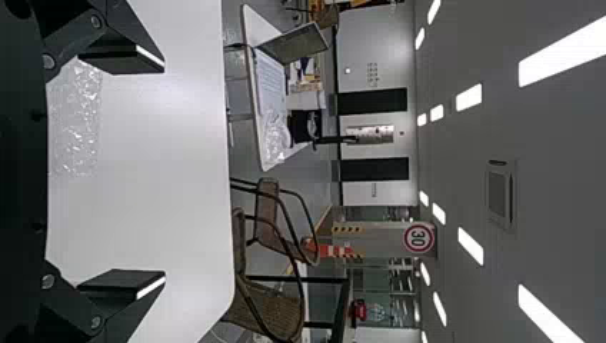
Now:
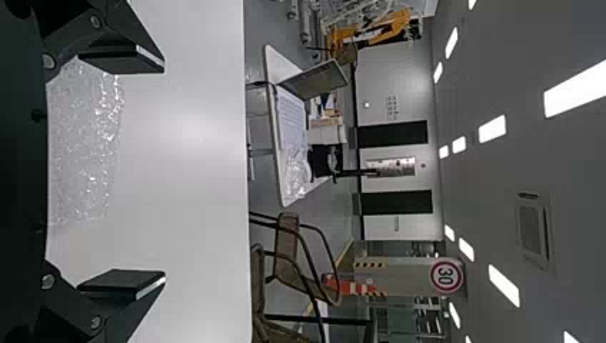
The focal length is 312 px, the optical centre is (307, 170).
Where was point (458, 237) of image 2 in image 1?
[431, 203]
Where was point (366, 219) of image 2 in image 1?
[345, 185]
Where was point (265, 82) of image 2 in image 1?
[243, 44]
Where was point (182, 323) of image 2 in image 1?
[168, 276]
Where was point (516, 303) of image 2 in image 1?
[480, 262]
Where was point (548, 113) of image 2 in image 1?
[521, 83]
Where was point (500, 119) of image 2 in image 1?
[477, 88]
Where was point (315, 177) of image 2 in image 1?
[294, 143]
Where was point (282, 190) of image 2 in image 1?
[261, 155]
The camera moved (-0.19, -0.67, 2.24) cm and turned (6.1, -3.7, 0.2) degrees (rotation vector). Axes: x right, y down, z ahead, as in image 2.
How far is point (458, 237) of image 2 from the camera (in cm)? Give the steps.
Match in image 1: (431, 203)
Lens distortion: small
Corrected for the turn = (431, 203) rotated by (-6.1, 3.7, -0.2) degrees = (458, 238)
Disparity in y = 238 - 237 = 1 px, too small to triangulate
Depth by eye ≈ 770.3 cm
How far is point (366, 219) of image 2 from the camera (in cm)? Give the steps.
Match in image 1: (345, 185)
Lens distortion: small
Corrected for the turn = (345, 185) rotated by (-6.1, 3.7, -0.2) degrees = (366, 219)
Disparity in x = 366 - 366 = 0 px, too small to triangulate
Depth by eye ≈ 985.5 cm
